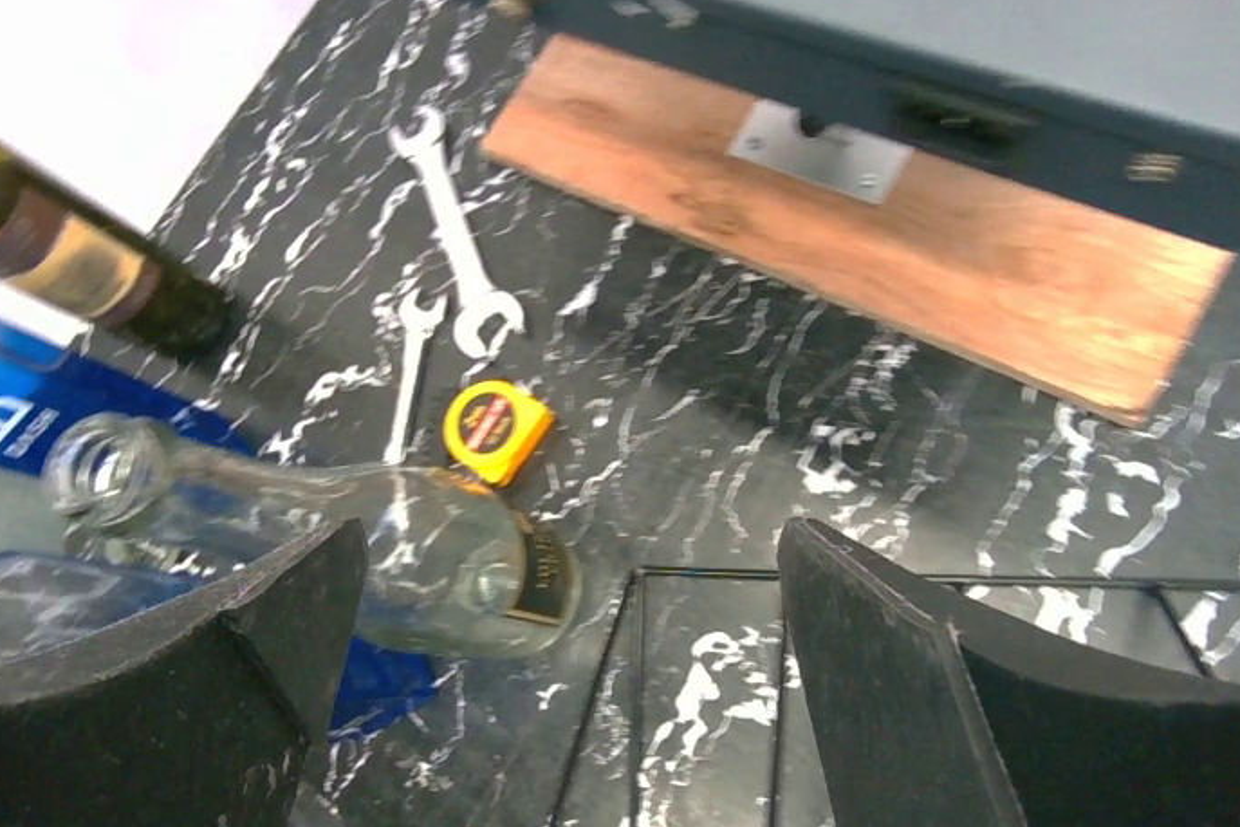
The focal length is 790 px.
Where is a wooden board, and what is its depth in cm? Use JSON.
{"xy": [1033, 282], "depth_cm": 41.8}
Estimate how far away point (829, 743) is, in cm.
11.9
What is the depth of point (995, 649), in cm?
8.1
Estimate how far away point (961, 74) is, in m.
0.159
